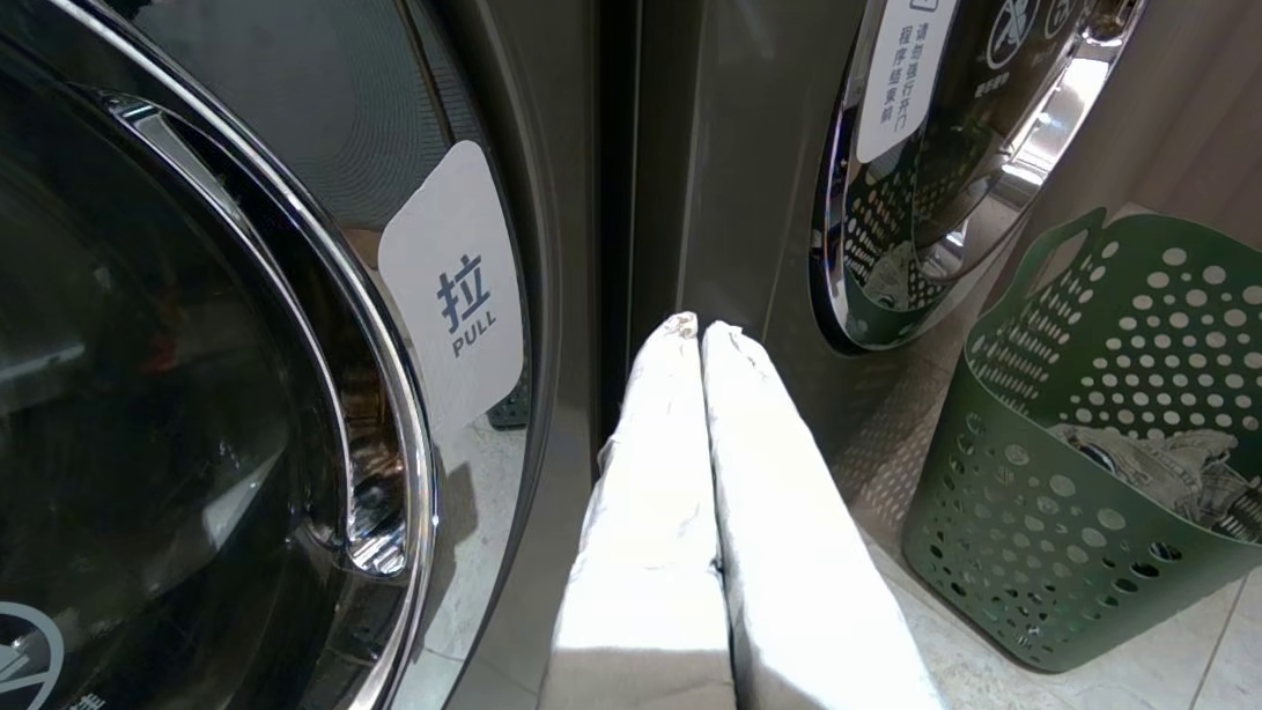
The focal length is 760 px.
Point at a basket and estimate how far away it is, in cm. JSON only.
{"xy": [1046, 526], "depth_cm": 62.0}
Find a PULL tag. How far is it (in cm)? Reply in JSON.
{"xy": [452, 283], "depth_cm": 23.5}
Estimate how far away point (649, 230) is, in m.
0.366
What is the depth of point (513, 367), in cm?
28.3
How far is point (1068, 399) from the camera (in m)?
0.916
